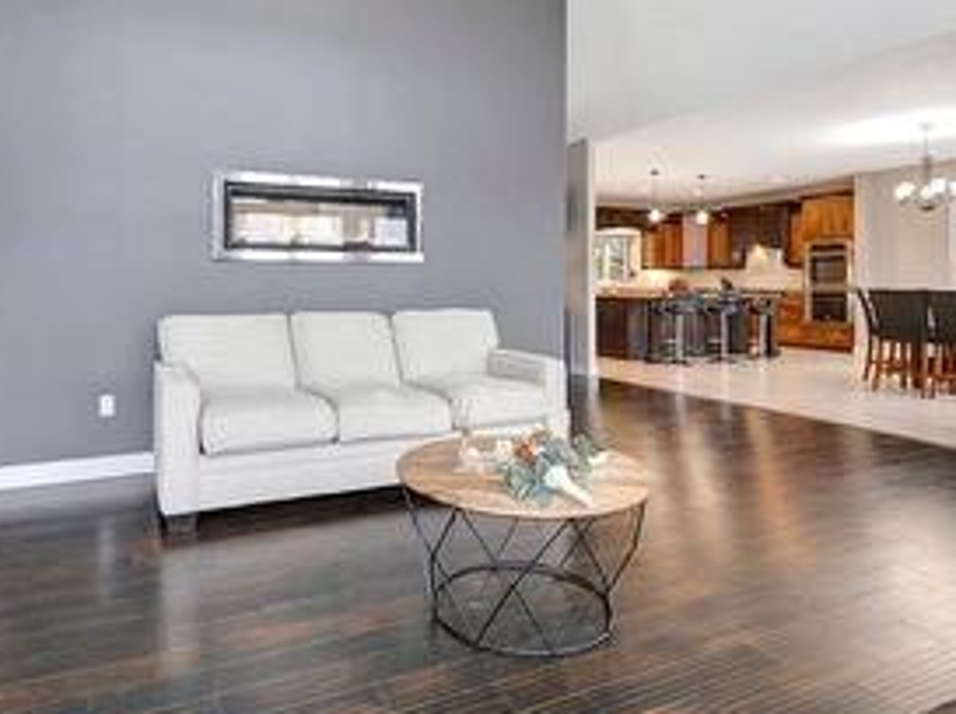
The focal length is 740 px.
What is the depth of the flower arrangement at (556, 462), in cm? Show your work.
Endpoints: (498, 461), (600, 461)
Actual size ≈ 29.5 cm
Size in the image = 600 - 498 = 102 px
Distance from the camera = focal length * actual size / size in the image = 740 * 29.5 / 102 = 214.0 cm
